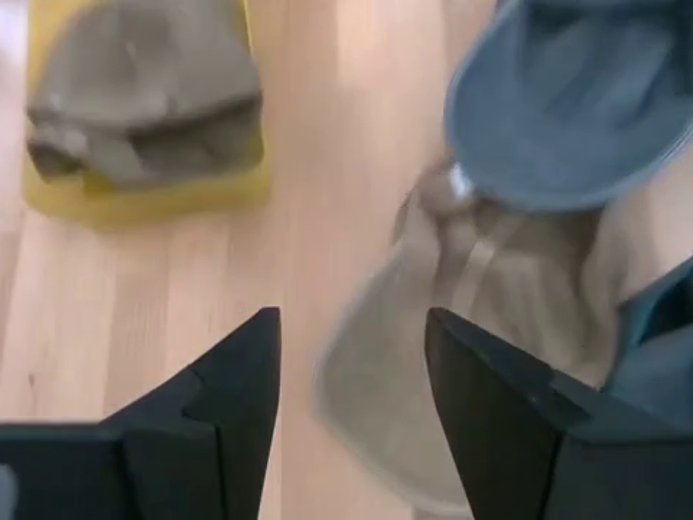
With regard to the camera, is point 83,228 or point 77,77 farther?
point 83,228

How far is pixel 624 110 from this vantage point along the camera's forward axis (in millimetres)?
380

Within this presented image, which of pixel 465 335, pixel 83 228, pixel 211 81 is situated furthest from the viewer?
pixel 83 228

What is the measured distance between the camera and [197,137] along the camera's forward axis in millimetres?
328

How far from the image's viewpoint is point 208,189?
1.170ft

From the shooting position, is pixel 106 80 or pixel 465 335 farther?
pixel 106 80

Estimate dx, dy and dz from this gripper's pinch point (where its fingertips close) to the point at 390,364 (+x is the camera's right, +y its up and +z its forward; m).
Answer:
(0.032, -0.062, 0.252)

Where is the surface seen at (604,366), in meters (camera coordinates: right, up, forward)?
(0.164, -0.068, 0.316)

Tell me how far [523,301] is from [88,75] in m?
0.35

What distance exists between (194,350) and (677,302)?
326mm

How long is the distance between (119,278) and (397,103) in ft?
0.94

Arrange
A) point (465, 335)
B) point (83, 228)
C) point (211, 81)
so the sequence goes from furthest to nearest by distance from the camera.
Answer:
point (83, 228), point (211, 81), point (465, 335)

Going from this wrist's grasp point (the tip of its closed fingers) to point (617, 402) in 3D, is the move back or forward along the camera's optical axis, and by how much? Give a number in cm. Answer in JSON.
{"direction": "back", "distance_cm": 4.1}

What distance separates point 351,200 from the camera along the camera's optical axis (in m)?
0.40

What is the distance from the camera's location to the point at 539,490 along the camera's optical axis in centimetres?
6.5

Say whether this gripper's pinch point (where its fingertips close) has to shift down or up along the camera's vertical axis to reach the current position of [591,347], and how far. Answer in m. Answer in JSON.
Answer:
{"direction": "down", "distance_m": 0.041}

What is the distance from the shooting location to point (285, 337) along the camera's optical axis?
0.37m

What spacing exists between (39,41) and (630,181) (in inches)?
20.62

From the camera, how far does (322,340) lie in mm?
367

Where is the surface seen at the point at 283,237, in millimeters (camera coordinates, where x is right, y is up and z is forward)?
(-53, 19, 391)

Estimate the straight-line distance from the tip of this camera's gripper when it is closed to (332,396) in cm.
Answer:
26.0

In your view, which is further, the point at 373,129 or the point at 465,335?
the point at 373,129

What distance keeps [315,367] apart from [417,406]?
0.266 feet

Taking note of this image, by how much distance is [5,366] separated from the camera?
36.4cm

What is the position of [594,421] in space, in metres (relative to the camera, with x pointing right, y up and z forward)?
(0.031, -0.020, 0.062)

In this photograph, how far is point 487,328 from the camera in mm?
362

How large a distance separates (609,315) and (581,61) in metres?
0.22
